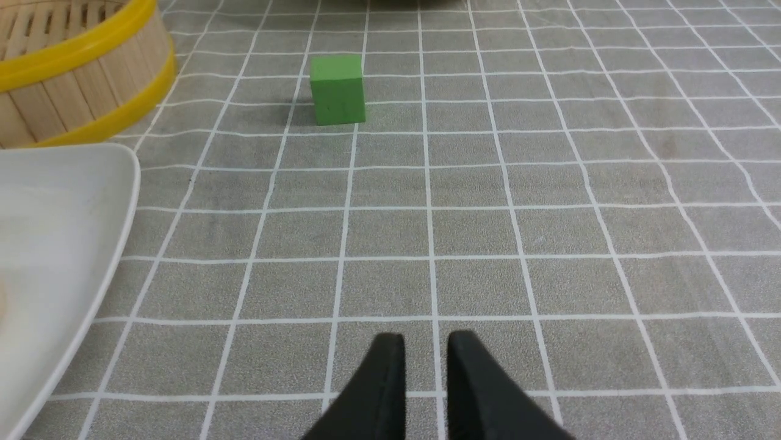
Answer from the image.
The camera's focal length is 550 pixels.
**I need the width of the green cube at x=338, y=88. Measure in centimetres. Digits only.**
3.5

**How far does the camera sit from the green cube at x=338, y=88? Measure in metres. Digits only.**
0.380

